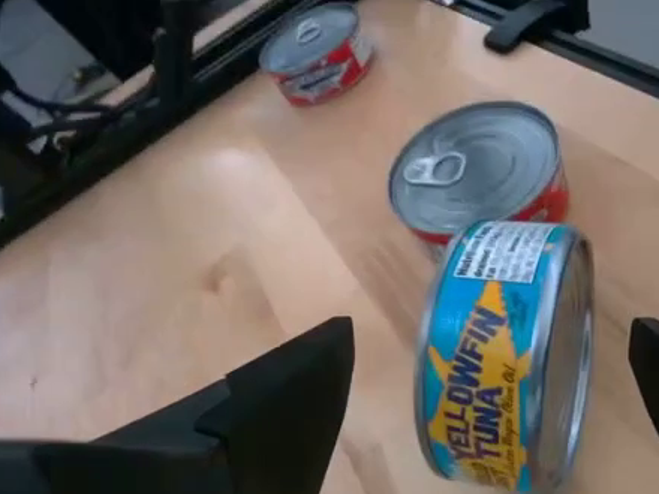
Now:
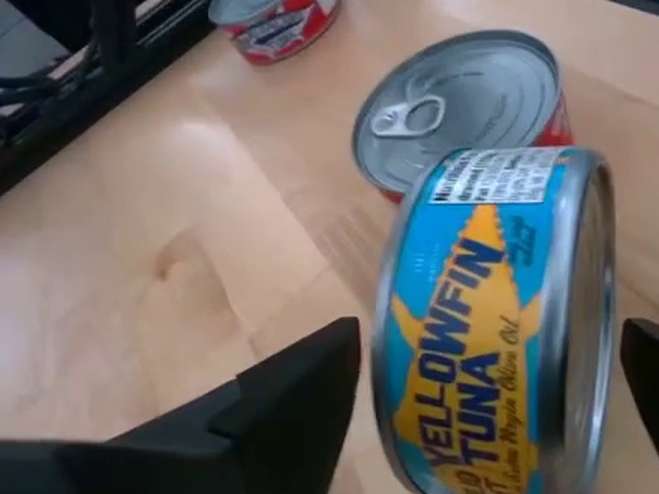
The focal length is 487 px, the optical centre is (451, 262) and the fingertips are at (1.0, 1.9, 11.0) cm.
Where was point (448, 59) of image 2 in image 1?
[468, 122]
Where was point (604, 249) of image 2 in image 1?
[584, 298]
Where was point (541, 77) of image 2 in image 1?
[544, 143]
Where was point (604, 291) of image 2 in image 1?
[582, 336]
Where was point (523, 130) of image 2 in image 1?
[529, 187]
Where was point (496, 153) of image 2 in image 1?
[502, 232]
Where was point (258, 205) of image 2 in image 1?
[298, 232]
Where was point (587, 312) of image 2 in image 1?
[566, 358]
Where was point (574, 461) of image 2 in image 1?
[554, 456]
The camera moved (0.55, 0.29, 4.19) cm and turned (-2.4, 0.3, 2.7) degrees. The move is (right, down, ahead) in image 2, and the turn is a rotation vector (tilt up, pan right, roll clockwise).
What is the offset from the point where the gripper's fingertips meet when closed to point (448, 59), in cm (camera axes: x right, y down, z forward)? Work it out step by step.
In image 1: (468, 122)
Lens distortion: small
Corrected for the turn = (468, 122) rotated by (2.4, -0.3, -2.7) degrees = (458, 99)
Shift in y = 99 − 59 = 40 px
Pixels from centre = 99 − 262 = -163 px
Depth = (focal length × move down − pixels from centre × move ahead) ÷ shift = (487 × 0.29 − (-163) × 4.19) ÷ 40 = (141.23 − (-682.97)) ÷ 40 = 824.2 ÷ 40 = 20.6 cm
Right of the camera = (x − centre x) × depth ÷ focal length = (448 − 451) × 20.6 ÷ 487 = -0.1 cm
Down from the camera = (y − centre y) × depth ÷ focal length = (59 − 262) × 20.6 ÷ 487 = -8.6 cm
From the fingertips = (right, down, depth) − fingertips = (-0.1, -8.6, 20.6) − (1.0, 1.9, 11.0) = (-1.1, -10.5, 9.6) cm
Between the fingers? no
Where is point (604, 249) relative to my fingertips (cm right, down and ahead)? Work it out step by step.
In image 1: (584, 298)
Lens distortion: small
Corrected for the turn = (584, 298) rotated by (2.4, -0.3, -2.7) degrees = (582, 271)
Shift in x = 582 − 604 = -22 px
Pixels from centre = 582 − 451 = 131 px
Depth = (focal length × move right − pixels from centre × move ahead) ÷ shift = (487 × 0.55 − 131 × 4.19) ÷ (-22) = (267.85 − 548.89) ÷ (-22) = -281.04 ÷ (-22) = 12.8 cm
Right of the camera = (x − centre x) × depth ÷ focal length = (604 − 451) × 12.8 ÷ 487 = 4.0 cm
Down from the camera = (y − centre y) × depth ÷ focal length = (249 − 262) × 12.8 ÷ 487 = -0.3 cm
From the fingertips = (right, down, depth) − fingertips = (4.0, -0.3, 12.8) − (1.0, 1.9, 11.0) = (3.0, -2.2, 1.8) cm
Between the fingers? no
